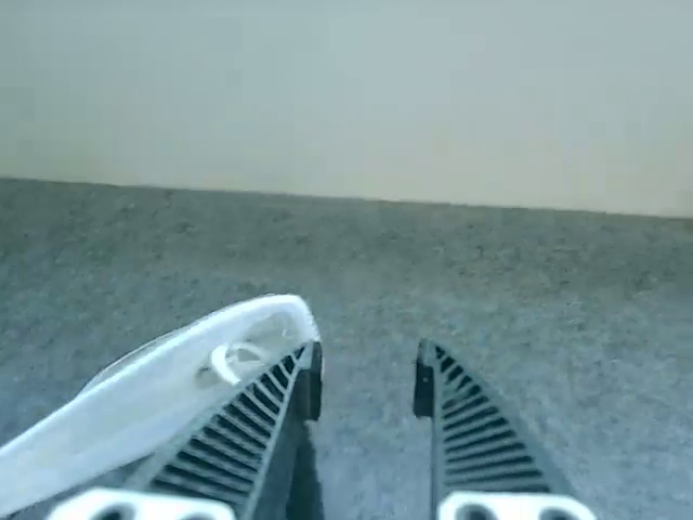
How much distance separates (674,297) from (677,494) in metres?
0.153

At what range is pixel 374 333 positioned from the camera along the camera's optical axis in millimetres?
335

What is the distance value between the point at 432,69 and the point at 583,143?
0.450 feet

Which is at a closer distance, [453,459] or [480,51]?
[453,459]

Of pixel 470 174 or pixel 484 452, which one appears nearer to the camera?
pixel 484 452

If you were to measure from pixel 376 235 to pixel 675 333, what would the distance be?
0.227 m

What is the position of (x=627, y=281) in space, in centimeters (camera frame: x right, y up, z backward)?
(20.1, -1.5, -36.7)

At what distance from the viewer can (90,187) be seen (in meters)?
0.486

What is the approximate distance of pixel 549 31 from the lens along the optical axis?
0.349 meters

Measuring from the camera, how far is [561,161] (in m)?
0.412

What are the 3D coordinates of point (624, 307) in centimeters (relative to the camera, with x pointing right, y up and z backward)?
(18.8, -3.3, -34.7)

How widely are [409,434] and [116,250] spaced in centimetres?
28.8

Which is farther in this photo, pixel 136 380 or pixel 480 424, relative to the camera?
pixel 136 380

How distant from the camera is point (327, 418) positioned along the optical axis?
0.287 m

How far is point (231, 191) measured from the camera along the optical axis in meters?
0.476

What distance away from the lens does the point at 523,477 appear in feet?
0.272

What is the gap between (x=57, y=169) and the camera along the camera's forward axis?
1.607 feet
